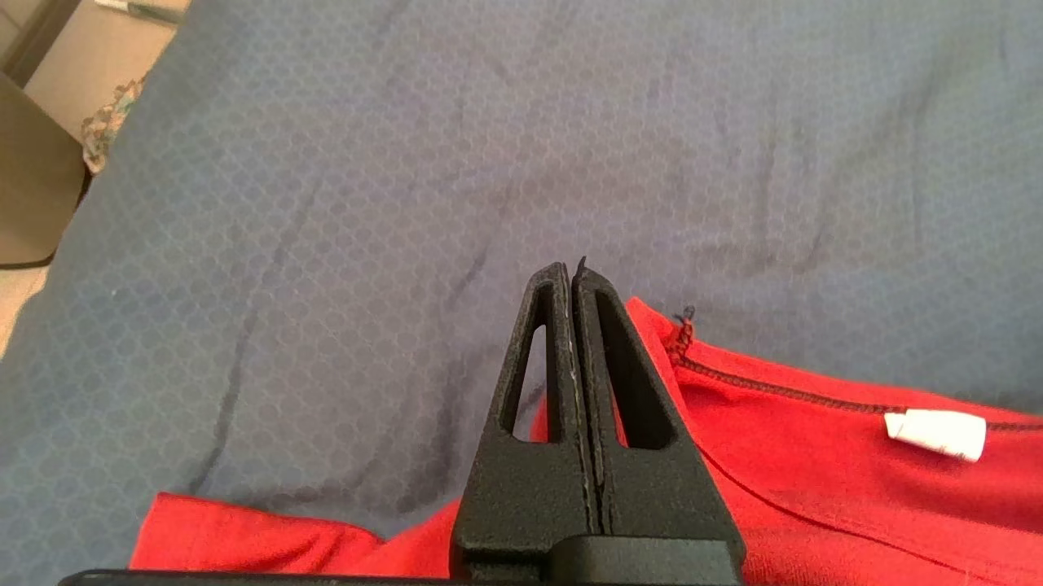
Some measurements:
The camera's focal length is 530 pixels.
true width of the white neck tag near (932, 433) = 0.013 m
true length of the white neck tag near (932, 433) = 0.033 m
